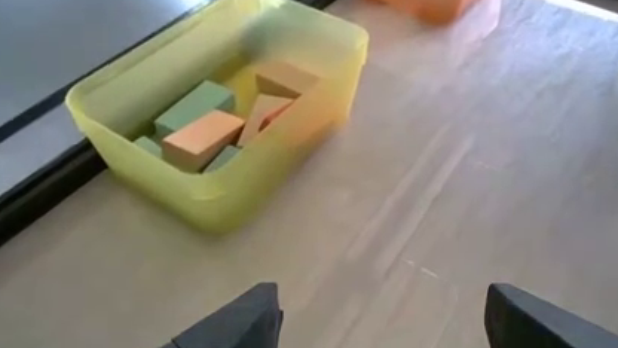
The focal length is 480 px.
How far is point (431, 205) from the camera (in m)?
0.34
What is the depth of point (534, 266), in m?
0.31
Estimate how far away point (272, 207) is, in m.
0.34
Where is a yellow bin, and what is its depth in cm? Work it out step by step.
Location: (129, 103)
Endpoints: (165, 30), (300, 161)
Span in the image = √((300 − 165)² + (161 − 30)²) = 188 px
Real span ≈ 13.6 cm
Depth = focal length × real span / span in the image = 480 × 13.6 / 188 = 34.7 cm
